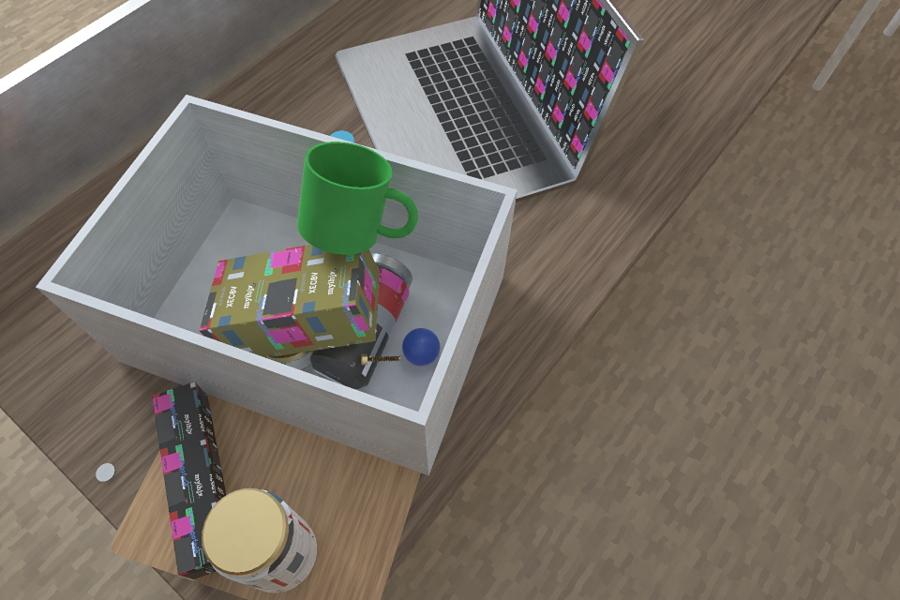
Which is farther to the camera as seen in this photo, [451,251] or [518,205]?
[518,205]

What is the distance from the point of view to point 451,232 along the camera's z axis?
734mm

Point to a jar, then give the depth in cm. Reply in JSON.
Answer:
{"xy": [259, 541], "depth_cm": 51.1}

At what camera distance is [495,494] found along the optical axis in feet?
4.350

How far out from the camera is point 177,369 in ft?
2.182

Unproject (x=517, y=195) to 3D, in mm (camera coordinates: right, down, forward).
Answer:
(89, -137, 839)

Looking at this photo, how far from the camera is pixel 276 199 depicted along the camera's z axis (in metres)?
0.808

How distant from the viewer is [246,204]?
83.8 centimetres

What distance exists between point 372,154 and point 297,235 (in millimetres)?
219

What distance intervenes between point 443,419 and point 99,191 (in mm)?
567

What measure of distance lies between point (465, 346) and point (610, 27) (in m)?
0.391

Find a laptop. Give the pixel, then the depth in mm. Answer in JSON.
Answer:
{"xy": [498, 90], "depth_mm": 930}

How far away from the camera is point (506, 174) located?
85.6 cm

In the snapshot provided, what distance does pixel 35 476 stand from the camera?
1334 millimetres

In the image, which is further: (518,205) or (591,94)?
(518,205)

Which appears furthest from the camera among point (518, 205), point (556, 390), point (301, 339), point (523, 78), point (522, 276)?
point (556, 390)

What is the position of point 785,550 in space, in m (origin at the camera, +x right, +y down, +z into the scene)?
(0.669, 0.501, 1.278)

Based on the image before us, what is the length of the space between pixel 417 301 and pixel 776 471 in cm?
100.2

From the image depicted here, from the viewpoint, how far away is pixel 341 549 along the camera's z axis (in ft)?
2.090
